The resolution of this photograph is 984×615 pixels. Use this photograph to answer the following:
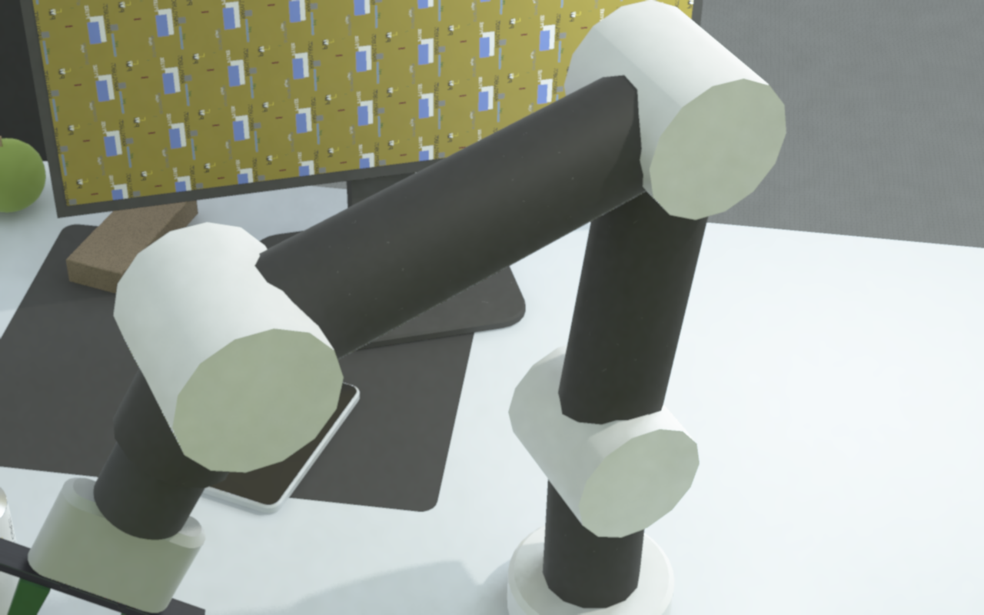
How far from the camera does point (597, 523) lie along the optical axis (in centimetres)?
108.1

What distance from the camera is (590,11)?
4.513ft

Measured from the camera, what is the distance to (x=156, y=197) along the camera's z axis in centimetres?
137.9

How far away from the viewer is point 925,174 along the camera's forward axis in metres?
2.950

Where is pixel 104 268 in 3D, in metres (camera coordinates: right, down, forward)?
(-0.336, -0.034, 1.469)

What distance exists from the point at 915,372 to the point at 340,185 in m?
1.611

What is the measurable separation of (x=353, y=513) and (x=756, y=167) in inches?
18.62

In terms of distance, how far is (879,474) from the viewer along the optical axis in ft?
4.343

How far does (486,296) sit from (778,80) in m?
1.847

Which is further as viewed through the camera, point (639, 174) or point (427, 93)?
point (427, 93)

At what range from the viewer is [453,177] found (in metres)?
0.895

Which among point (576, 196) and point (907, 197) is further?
point (907, 197)

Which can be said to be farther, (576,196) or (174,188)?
(174,188)

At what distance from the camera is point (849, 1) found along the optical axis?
343.5 cm

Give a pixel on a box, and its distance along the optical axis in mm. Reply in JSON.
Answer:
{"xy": [124, 242], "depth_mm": 1499}

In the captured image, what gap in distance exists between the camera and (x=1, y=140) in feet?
5.106

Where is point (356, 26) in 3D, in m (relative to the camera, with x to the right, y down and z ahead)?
(-0.106, -0.220, 1.329)

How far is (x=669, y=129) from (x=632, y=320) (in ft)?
0.485
